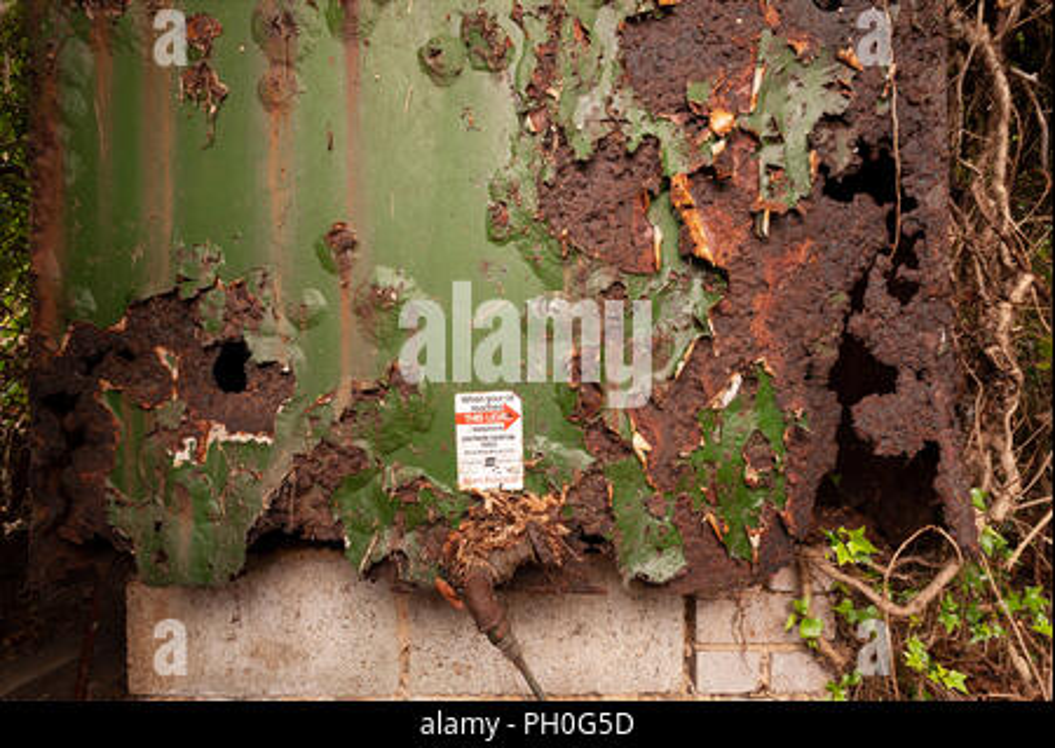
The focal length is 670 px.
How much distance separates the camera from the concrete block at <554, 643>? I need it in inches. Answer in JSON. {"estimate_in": 42.5}
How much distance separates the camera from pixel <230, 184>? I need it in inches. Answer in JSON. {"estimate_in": 35.8}
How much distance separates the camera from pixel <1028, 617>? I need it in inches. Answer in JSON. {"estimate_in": 42.7}
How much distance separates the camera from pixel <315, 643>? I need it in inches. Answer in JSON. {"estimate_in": 42.5}
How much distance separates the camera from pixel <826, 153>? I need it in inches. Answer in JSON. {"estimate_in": 35.5}
